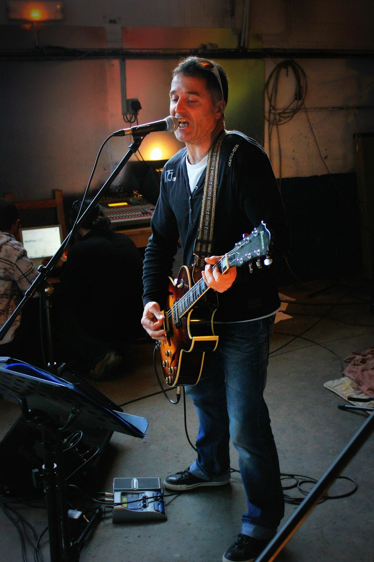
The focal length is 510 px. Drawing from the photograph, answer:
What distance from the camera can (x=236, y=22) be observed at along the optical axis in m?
4.77

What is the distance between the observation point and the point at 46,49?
4.20 meters

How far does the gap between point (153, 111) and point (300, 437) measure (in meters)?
3.22

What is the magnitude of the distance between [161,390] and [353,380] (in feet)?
4.21

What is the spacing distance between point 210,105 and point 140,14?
10.1ft

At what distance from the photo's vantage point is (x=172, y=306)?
2098mm

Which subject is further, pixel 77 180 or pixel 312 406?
pixel 77 180

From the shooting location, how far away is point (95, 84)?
445 centimetres

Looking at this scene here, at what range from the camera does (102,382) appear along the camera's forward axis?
360cm

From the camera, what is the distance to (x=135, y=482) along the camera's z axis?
95.0 inches

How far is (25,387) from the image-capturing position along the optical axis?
142 centimetres

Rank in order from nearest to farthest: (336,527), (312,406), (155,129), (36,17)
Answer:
1. (155,129)
2. (336,527)
3. (312,406)
4. (36,17)

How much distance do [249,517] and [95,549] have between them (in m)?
0.65

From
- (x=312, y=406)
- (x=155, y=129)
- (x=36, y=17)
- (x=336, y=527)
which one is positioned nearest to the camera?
(x=155, y=129)

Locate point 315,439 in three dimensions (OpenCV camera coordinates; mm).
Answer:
(701, 862, 2764)

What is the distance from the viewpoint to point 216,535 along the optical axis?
2135 mm

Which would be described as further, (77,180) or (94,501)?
(77,180)

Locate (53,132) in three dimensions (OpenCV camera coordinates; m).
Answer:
(-1.16, -1.29, 4.42)

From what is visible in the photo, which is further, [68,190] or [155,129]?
[68,190]

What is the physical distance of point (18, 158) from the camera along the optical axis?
435 cm

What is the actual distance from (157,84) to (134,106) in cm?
36

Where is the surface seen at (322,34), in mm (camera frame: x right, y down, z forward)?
(1362, -2482, 5117)

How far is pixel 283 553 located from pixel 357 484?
1.88 feet
